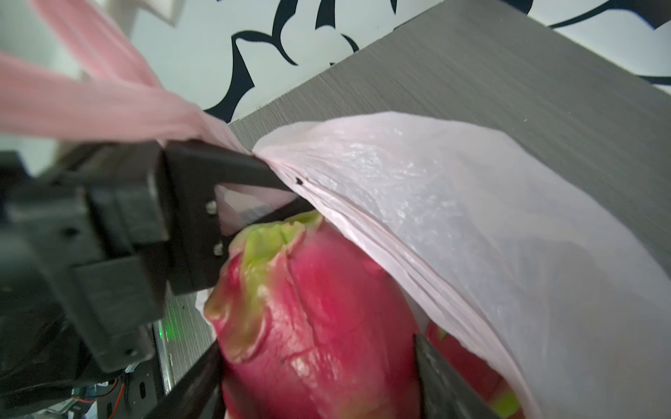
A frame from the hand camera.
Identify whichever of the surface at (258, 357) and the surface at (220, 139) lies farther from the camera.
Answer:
surface at (220, 139)
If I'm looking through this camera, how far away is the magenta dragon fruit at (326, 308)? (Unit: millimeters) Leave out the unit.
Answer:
72
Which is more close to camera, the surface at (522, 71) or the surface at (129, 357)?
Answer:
surface at (129, 357)
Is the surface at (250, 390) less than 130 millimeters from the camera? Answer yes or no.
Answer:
Yes
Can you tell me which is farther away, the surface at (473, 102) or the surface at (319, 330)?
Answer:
surface at (473, 102)
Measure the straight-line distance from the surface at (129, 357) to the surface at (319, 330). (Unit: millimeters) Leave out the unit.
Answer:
77
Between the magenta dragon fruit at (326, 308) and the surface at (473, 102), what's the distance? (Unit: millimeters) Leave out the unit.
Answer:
404
